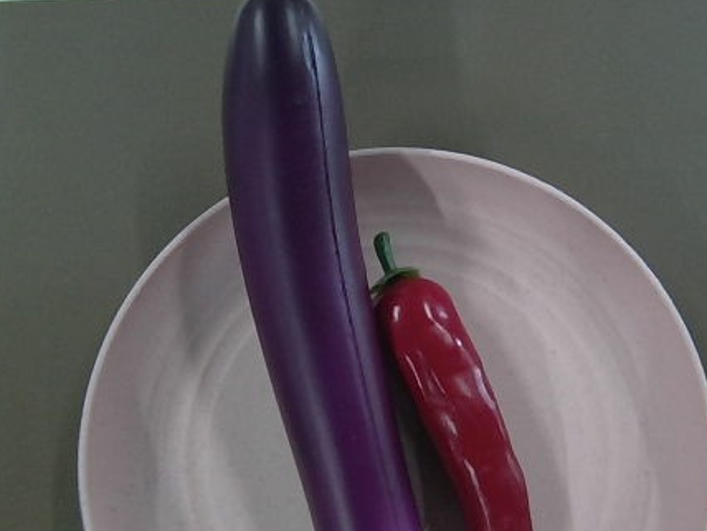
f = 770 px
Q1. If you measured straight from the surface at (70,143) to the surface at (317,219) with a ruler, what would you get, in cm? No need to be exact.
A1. 13 centimetres.

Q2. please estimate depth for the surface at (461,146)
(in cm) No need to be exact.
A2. 31 centimetres.

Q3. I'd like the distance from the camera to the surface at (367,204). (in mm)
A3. 299 millimetres.

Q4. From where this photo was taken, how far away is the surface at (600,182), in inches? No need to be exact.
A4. 12 inches.

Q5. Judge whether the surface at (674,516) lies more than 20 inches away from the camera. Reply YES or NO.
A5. NO.

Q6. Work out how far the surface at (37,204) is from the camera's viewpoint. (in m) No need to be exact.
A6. 0.32 metres.

